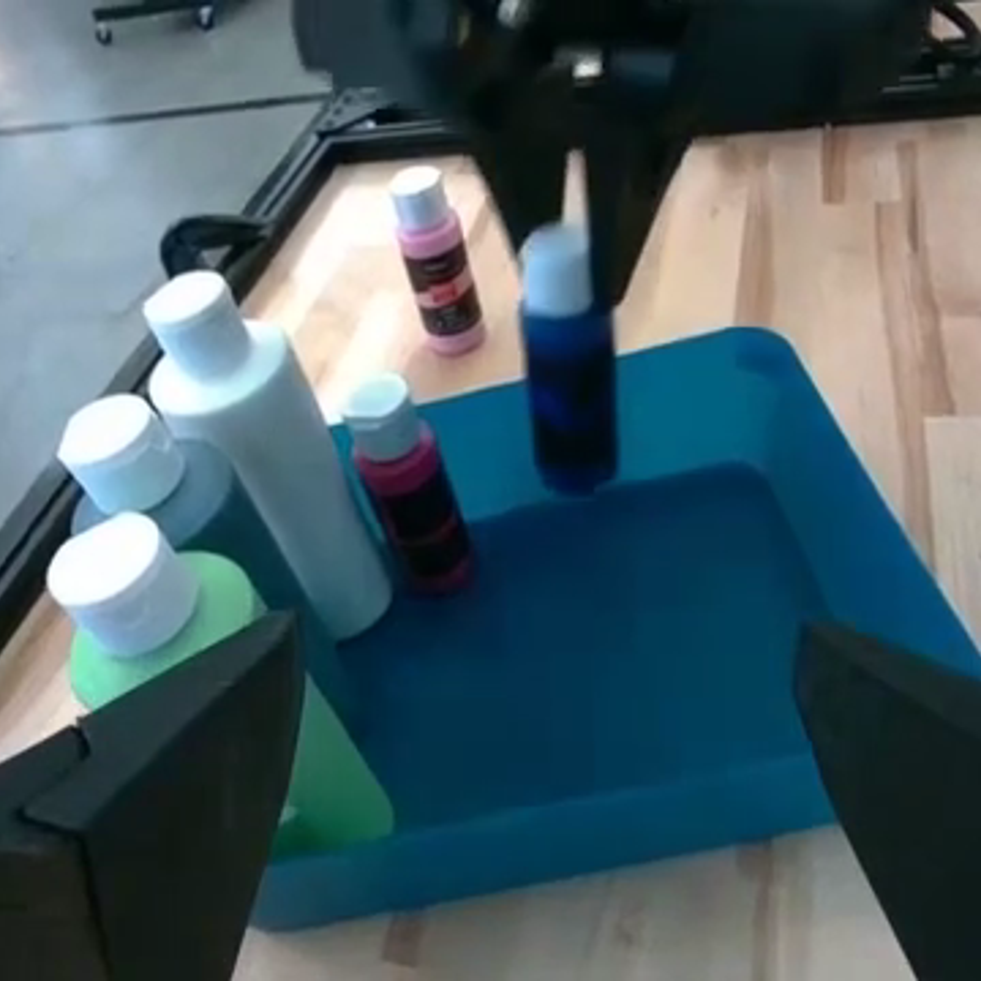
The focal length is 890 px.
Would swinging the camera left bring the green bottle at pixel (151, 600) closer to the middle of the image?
Yes

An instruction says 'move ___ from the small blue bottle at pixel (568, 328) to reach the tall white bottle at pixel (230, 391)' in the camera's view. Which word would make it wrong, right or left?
Right

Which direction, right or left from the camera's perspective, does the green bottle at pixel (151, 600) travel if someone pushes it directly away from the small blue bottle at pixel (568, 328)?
Left

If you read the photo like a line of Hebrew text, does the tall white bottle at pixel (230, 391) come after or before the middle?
After

